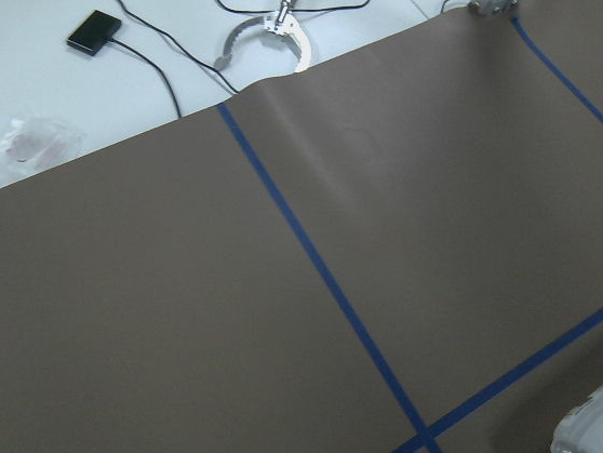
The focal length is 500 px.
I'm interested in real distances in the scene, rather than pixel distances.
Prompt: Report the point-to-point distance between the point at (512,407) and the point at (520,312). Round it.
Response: ~3 inches

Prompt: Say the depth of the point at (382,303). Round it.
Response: 18 inches or so.

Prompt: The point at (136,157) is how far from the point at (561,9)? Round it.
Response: Roughly 23 inches in a straight line.

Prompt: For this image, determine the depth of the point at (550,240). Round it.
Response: Around 20 inches.

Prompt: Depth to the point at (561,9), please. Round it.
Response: Approximately 27 inches.

